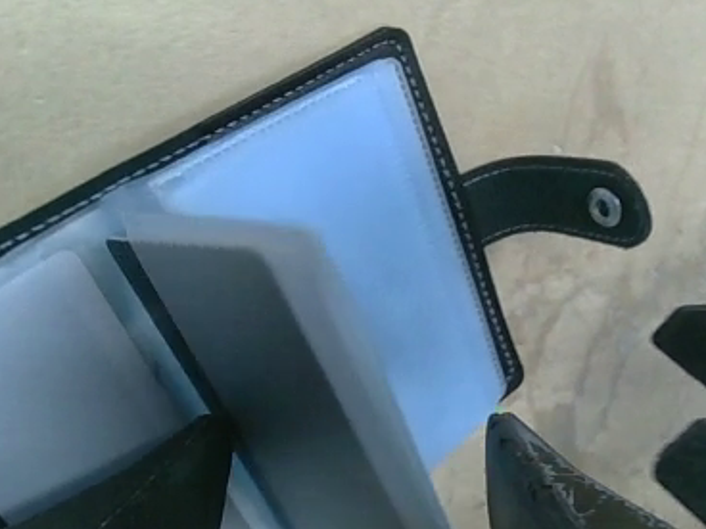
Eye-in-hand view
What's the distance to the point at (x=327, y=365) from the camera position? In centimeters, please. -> 10.3 centimeters
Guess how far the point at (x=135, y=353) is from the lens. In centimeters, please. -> 14.0 centimeters
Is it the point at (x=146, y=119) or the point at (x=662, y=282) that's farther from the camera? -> The point at (x=662, y=282)
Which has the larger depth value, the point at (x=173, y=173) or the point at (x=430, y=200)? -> The point at (x=430, y=200)
